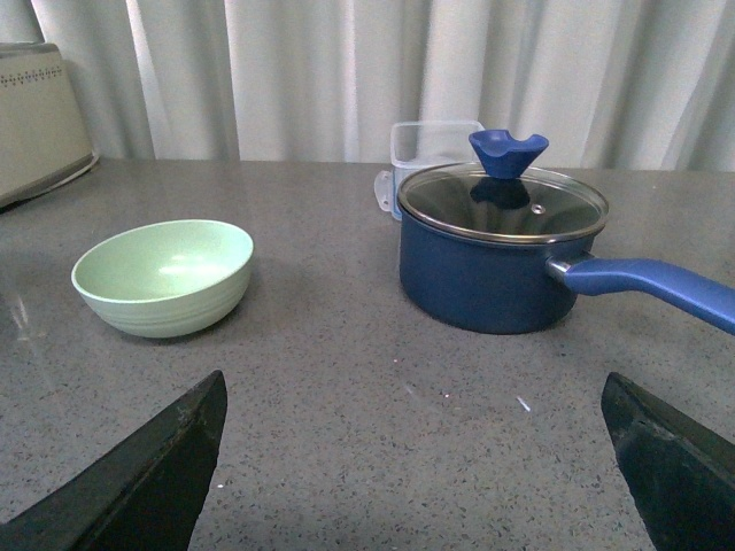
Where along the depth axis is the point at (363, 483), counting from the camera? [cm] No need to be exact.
25 centimeters.
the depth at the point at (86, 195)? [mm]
647 millimeters.
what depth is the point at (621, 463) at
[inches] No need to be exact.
4 inches.
